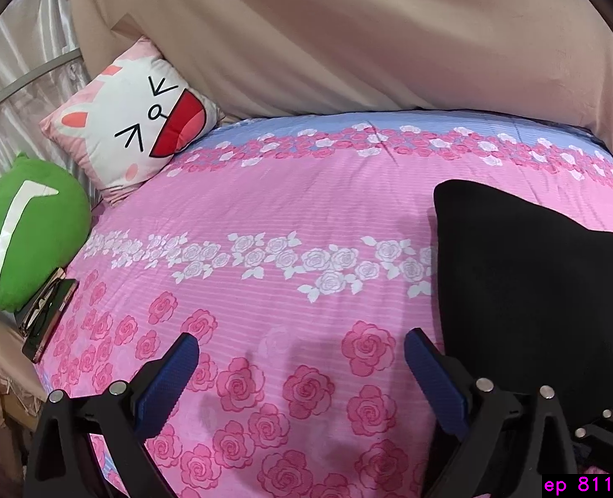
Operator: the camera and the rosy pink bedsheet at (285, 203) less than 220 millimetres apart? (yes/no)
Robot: no
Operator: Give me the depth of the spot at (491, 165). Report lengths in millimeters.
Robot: 278 millimetres
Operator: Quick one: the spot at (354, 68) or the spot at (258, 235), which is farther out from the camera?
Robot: the spot at (354, 68)
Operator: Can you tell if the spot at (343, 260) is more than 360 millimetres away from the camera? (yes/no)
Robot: no
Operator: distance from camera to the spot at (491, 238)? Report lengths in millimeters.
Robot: 172 millimetres
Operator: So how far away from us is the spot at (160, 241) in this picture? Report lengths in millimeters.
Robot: 302 millimetres
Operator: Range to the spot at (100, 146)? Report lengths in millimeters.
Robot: 388 millimetres
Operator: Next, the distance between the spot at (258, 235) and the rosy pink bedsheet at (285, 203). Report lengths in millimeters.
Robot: 56 millimetres
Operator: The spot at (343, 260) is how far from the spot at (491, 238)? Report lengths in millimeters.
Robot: 130 millimetres
